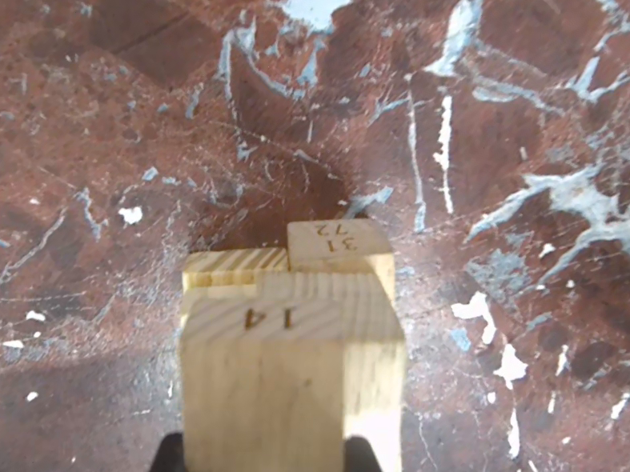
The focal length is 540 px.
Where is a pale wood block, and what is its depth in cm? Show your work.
Position in the image: (338, 244)
Edge pixels: (288, 261), (393, 261)
Size in pixels = 393 - 288 = 105 px
Actual size ≈ 2.6 cm
Depth = focal length × actual size / size in pixels = 540 × 2.6 / 105 = 13.4 cm
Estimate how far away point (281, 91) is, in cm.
15.0
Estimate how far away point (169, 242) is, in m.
0.159
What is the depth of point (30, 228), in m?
0.156
